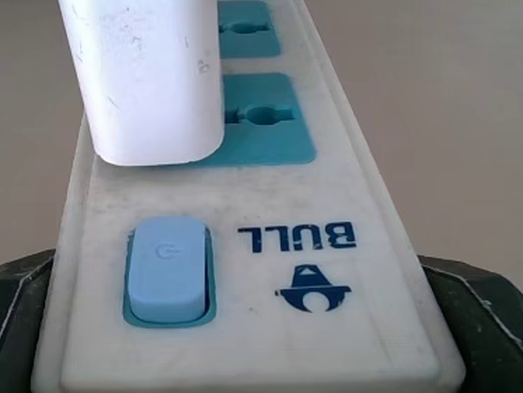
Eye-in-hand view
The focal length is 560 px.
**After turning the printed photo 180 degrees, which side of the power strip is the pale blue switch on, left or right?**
Right.

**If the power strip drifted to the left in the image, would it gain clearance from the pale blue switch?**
No.

